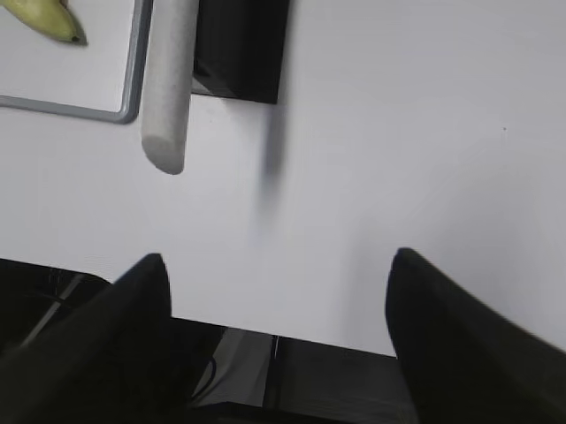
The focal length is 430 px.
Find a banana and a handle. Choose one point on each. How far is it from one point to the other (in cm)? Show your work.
Banana: pixel (46, 17), depth ≈ 32.9 cm
Handle: pixel (168, 87), depth ≈ 20.8 cm
Offset across the image ≈ 14.9 cm
Depth offset = 32.9 - 20.8 = 12.1 cm
Distance = sqrt(offset across the image^2 + depth offset^2) = sqrt(14.9^2 + 12.1^2) = 19.2 cm
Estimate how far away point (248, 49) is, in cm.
34.3
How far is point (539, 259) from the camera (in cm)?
33.9
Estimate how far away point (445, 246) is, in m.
0.344
